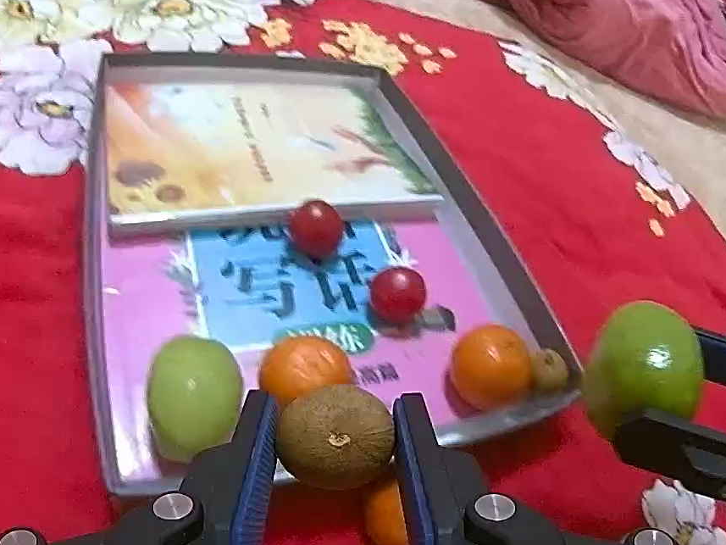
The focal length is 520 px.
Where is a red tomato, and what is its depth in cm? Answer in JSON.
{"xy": [395, 291], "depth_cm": 25.9}
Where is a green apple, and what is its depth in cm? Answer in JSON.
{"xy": [192, 375], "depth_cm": 18.2}
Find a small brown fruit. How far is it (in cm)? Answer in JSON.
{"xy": [334, 436], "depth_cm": 10.5}
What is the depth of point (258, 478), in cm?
8.9
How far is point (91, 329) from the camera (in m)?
0.188
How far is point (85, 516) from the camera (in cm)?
16.8
